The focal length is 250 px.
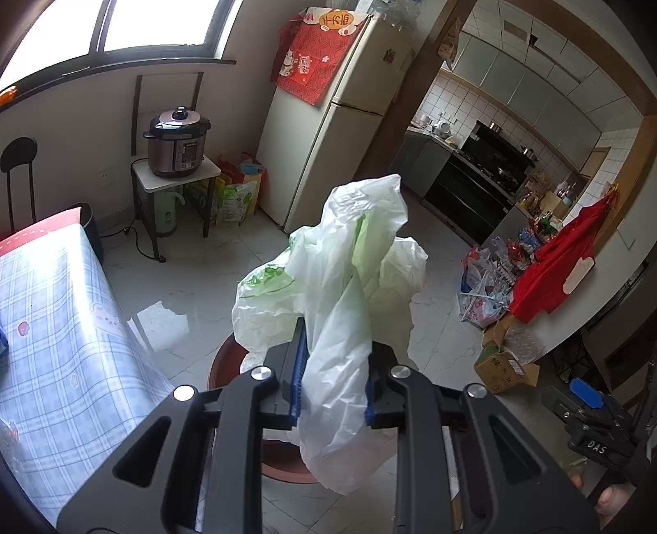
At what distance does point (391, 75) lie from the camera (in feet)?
3.445

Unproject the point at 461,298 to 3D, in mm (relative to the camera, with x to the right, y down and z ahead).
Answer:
(1028, 269, 1762)

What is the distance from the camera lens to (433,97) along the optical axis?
2.628 m

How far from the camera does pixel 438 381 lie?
1207 millimetres

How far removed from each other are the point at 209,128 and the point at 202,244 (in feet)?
2.046

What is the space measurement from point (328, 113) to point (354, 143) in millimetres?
330

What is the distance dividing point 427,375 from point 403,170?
233.8cm

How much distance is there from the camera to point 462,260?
2299 mm

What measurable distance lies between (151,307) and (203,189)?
2.169 ft

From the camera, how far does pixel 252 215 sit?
1.558m

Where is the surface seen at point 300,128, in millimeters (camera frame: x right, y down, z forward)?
(-147, -697, 1172)

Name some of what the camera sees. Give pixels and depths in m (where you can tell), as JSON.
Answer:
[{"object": "blue checked cloth", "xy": [53, 321]}, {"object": "pressure cooker", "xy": [177, 142], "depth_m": 0.767}, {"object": "brown-red bin", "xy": [222, 366], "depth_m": 0.287}, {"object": "cream fridge", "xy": [329, 132], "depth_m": 1.110}]

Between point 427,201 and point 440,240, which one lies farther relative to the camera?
point 427,201

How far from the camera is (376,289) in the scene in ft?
0.364

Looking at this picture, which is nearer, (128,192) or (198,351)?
(198,351)

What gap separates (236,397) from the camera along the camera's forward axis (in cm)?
6.4

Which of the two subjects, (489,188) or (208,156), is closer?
(208,156)

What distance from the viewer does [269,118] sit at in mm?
1269
